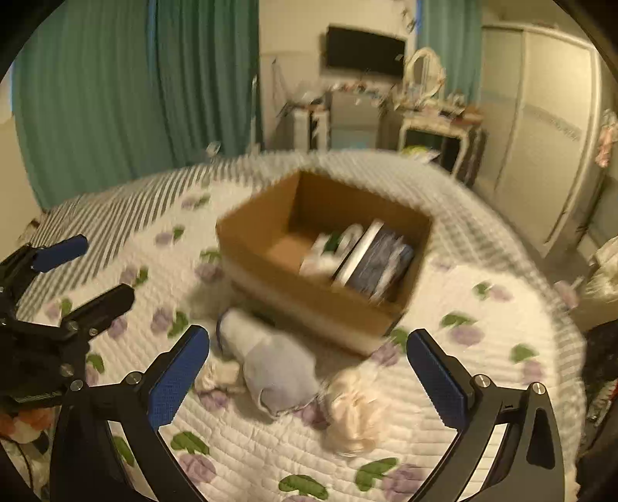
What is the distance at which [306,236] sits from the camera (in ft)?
1.32

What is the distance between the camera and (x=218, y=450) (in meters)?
0.17

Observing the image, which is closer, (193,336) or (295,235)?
(193,336)

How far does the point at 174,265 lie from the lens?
35.2 centimetres

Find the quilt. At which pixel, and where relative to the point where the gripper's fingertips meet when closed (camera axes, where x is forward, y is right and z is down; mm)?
(463,309), offset (156, 223, 36)

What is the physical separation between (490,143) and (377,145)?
4.352ft

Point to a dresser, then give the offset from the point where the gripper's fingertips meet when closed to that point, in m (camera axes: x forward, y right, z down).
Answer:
[432,123], offset (1.475, 1.066, -1.198)

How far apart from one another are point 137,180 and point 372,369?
2.594ft

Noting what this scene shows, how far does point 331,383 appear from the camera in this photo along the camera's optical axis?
220 mm

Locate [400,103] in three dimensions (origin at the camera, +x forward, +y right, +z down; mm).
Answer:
(1638, 805, -1350)

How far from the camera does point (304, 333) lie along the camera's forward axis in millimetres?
283

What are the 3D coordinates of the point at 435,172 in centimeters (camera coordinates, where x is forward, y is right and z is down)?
(60.4, 37.9, -25.6)

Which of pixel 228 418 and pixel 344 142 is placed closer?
pixel 228 418

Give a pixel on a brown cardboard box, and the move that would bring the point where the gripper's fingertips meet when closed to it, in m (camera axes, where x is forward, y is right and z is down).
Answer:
(309, 293), offset (0.090, 0.000, -0.005)

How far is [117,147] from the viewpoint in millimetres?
1020

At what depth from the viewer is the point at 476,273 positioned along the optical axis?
34.1 centimetres

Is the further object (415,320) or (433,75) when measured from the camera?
(433,75)

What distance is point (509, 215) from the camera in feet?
5.58

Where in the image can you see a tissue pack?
(381, 263)

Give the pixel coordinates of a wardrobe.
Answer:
(548,128)

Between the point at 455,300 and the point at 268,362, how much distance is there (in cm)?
27.7

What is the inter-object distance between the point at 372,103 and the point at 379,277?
6.071 feet
